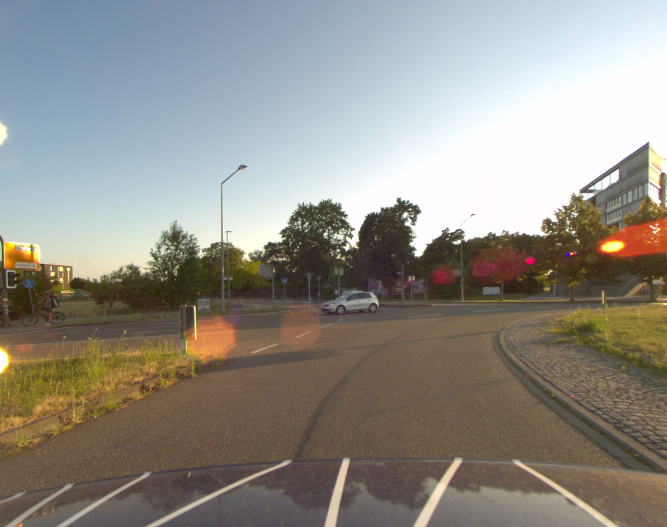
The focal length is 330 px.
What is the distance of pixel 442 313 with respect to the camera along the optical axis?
805 inches

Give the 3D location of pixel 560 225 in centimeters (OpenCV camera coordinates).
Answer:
(2894, -485, 4176)

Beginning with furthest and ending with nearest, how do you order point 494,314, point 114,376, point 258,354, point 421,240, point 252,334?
point 421,240, point 494,314, point 252,334, point 258,354, point 114,376

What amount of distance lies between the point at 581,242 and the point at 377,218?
28130mm

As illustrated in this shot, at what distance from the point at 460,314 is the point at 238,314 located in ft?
49.5

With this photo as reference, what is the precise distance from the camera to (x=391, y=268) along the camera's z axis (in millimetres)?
50822

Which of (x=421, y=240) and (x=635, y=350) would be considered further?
(x=421, y=240)

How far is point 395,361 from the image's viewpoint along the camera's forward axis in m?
7.26

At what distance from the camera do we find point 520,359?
6.81 meters

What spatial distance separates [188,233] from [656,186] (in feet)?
284

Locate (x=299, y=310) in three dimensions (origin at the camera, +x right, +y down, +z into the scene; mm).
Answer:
(-2899, 4125, 28652)

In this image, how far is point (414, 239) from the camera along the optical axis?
2605 inches

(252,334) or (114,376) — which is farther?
(252,334)

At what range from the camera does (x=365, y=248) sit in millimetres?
52796

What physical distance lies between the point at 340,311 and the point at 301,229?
49.5m

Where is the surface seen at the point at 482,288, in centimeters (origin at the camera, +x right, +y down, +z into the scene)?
(3447, 593, 7507)

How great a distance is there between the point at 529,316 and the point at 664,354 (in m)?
11.8

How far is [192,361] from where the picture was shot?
720 centimetres

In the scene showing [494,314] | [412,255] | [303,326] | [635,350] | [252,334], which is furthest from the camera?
[412,255]

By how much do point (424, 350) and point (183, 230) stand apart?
2759 centimetres

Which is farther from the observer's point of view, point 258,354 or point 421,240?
point 421,240

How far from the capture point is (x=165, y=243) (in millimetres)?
30075

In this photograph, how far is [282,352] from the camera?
898 centimetres
